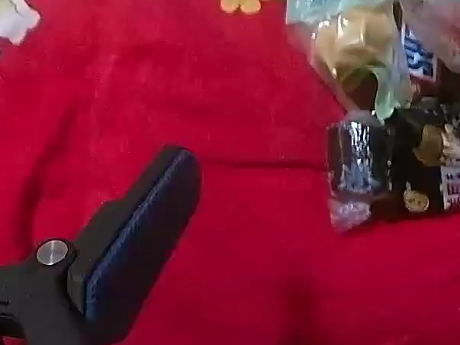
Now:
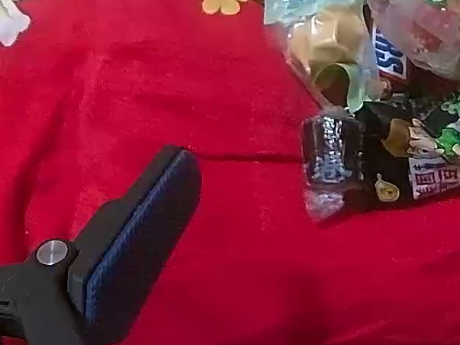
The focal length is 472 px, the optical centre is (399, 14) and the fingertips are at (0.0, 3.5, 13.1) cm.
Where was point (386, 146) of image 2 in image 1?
[417, 155]
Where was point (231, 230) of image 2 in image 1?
[247, 238]
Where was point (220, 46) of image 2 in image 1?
[239, 46]
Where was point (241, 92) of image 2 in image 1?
[261, 95]
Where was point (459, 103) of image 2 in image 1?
out of view
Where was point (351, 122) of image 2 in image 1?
[379, 129]
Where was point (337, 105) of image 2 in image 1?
[364, 110]
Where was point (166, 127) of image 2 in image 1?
[180, 131]
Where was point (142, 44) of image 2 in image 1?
[156, 43]
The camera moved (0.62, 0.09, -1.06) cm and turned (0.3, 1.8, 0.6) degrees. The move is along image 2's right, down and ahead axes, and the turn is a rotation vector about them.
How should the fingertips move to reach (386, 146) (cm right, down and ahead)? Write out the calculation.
Match in image 1: (417, 155)
Lens distortion: small
Corrected for the turn = (417, 155) rotated by (-0.3, -1.8, -0.6) degrees = (404, 157)
Parallax in x = 404 − 386 = 18 px
Pixels from centre = 404 − 399 = 5 px
Depth = (focal length × move right − pixels from centre × move ahead) ÷ parallax = (472 × 0.62 − 5 × (-1.06)) ÷ 18 = (292.64 − (-5.3)) ÷ 18 = 297.94 ÷ 18 = 16.6 cm
Right of the camera ≈ -0.5 cm
Down from the camera ≈ 4.8 cm
From the fingertips = (right, down, depth) − fingertips = (-0.5, 4.8, 16.6) − (0.0, 3.5, 13.1) = (-0.5, 1.3, 3.5) cm
Would closing now pinch that exact spot? no
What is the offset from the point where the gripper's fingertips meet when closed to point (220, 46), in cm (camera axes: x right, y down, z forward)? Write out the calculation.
Match in image 1: (239, 46)
Lens distortion: too large to triangulate
Estimated depth ≈ 20.4 cm
Right of the camera ≈ -8.2 cm
Down from the camera ≈ 1.5 cm
From the fingertips = (right, down, depth) − fingertips = (-8.2, 1.5, 20.4) − (0.0, 3.5, 13.1) = (-8.2, -2.0, 7.3) cm
Would closing now pinch that exact spot? no
